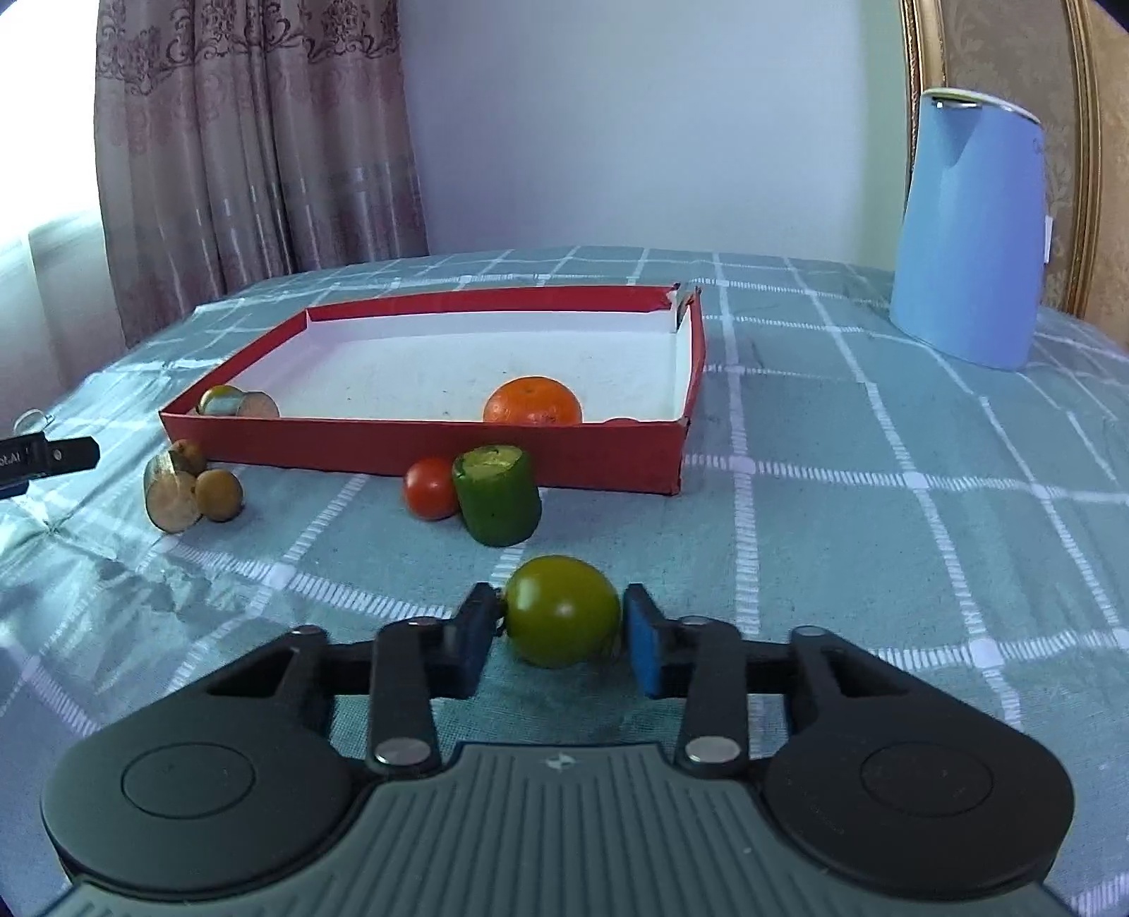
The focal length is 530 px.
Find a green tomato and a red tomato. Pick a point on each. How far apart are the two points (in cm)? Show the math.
Green tomato: at (560, 610), depth: about 12.5 cm
Red tomato: at (430, 487), depth: about 21.1 cm
Offset in the image plane: about 5.9 cm
Depth offset = 21.1 - 12.5 = 8.6 cm
Distance = sqrt(offset in the image plane^2 + depth offset^2) = sqrt(5.9^2 + 8.6^2) = 10.4 cm
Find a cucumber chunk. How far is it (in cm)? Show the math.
Pixel: (497, 505)
Edge pixels: (485, 445), (510, 545)
Apparent size = sqrt((510 - 485)^2 + (545 - 445)^2) = 103 px
Real size: about 4.0 cm
Depth = focal length * real size / apparent size = 530 * 4.0 / 103 = 20.6 cm
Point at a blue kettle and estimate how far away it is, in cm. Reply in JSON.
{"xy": [967, 233], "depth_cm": 29.1}
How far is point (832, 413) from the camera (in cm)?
27.0
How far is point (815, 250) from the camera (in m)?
0.926
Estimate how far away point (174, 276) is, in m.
0.837
